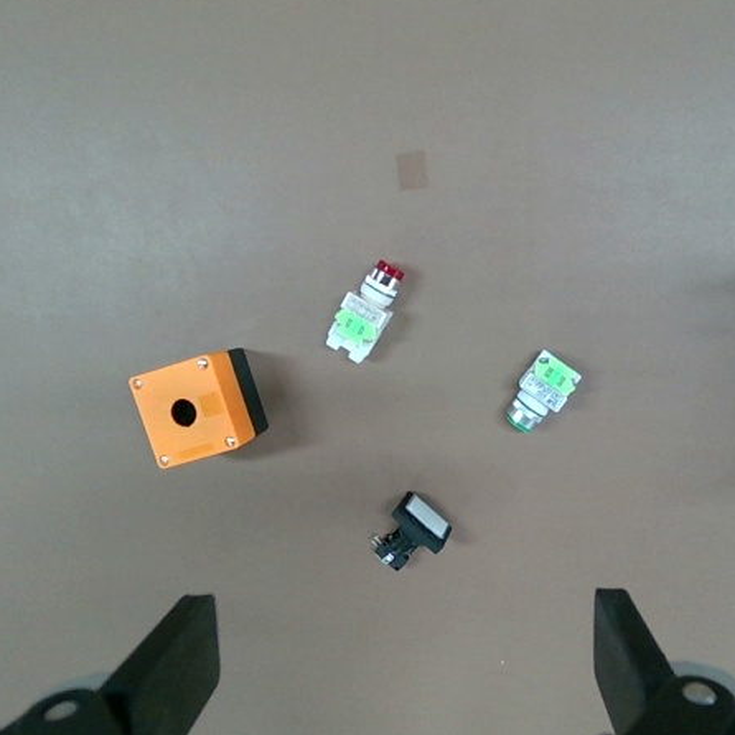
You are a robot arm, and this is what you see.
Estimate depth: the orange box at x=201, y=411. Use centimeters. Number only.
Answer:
49.5
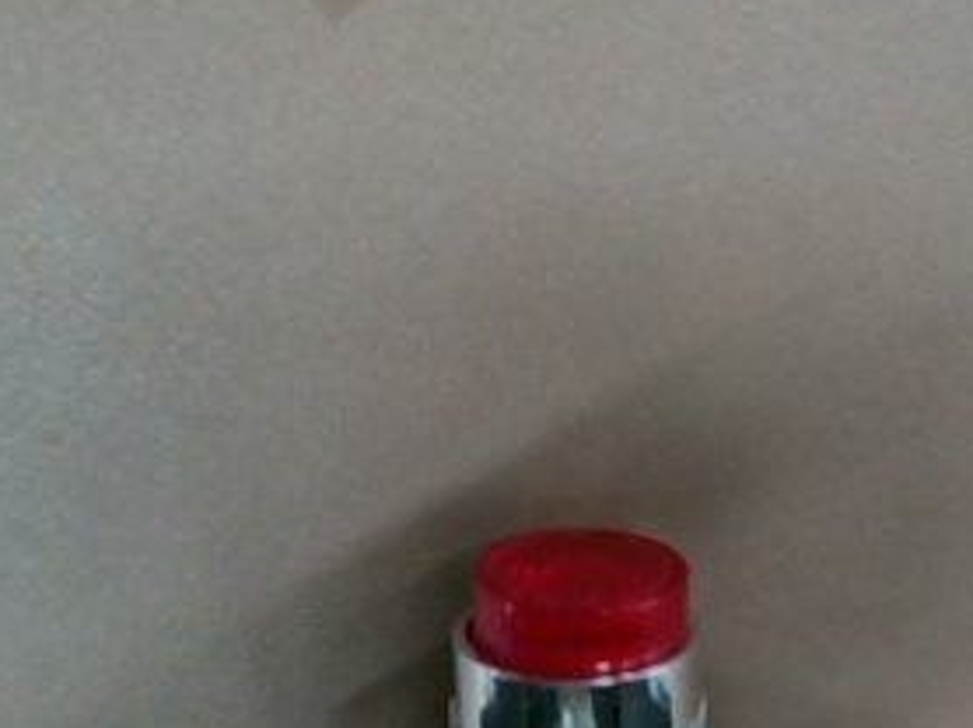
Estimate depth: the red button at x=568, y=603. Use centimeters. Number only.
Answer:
13.8
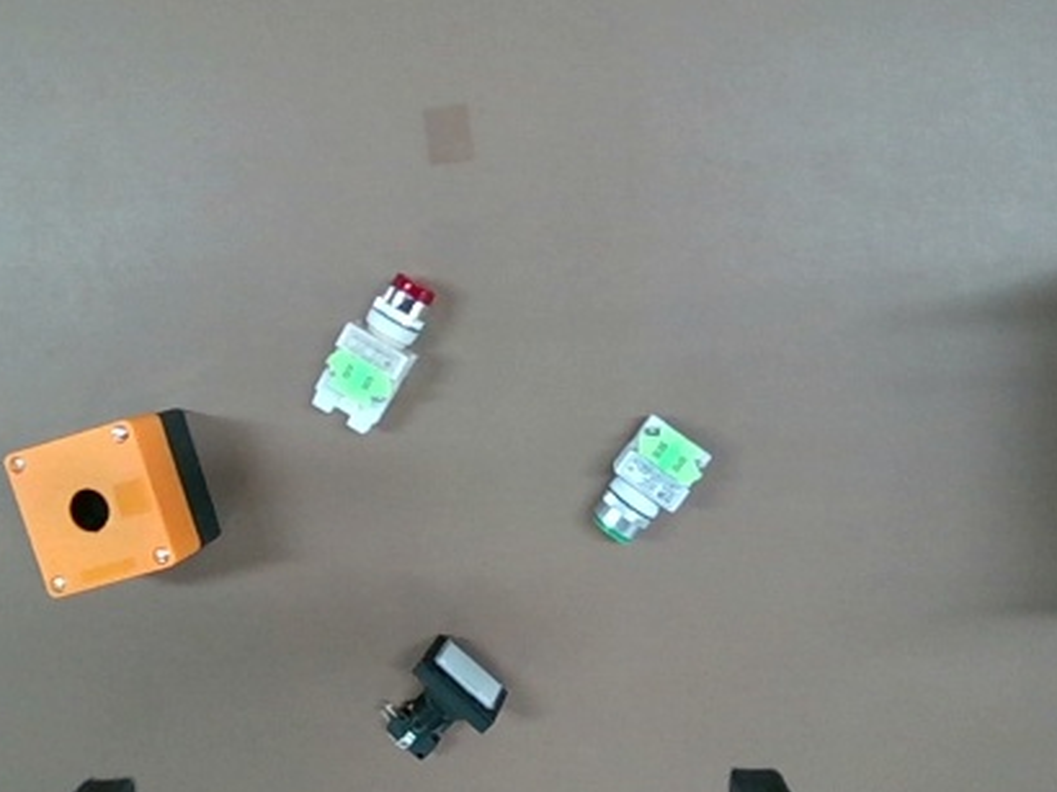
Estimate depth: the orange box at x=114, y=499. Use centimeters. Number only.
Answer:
49.5
